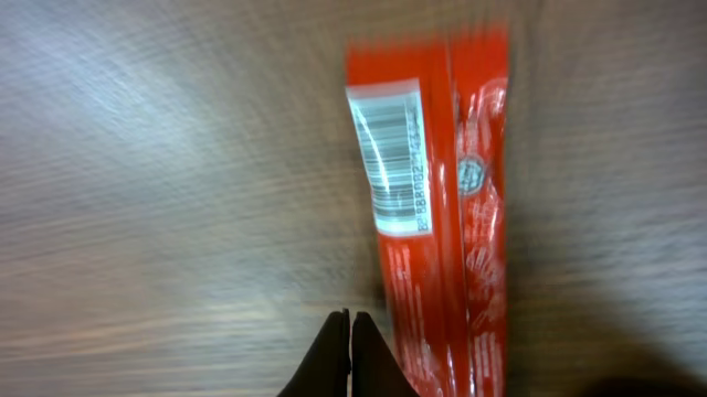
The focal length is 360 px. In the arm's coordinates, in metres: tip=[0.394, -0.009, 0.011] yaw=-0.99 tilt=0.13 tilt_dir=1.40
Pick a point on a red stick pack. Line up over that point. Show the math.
Red stick pack: pixel (403, 88)
Spot straight below the gripper: (354, 293)
Gap right in the picture ≈ 0.011 m
Gap up in the picture ≈ 0.061 m
Picture right, in the arm's axes = (cos(yaw), sin(yaw)) = (cos(-0.99), sin(-0.99)) = (0.549, -0.836)
Picture up, in the arm's axes = (-sin(yaw), cos(yaw)) = (0.836, 0.549)
Move = gap right · picture right + gap up · picture up = 0.011 · (0.549, -0.836) + 0.061 · (0.836, 0.549) = (0.057, 0.024) m
Target = tip + move = (0.394, -0.009) + (0.057, 0.024) = (0.451, 0.015) m
Distance to move = √(0.057² + 0.024²) = 0.062 m
Lined up before moving (within 0.02 m)? 0.062 ≥ 0.02, so no
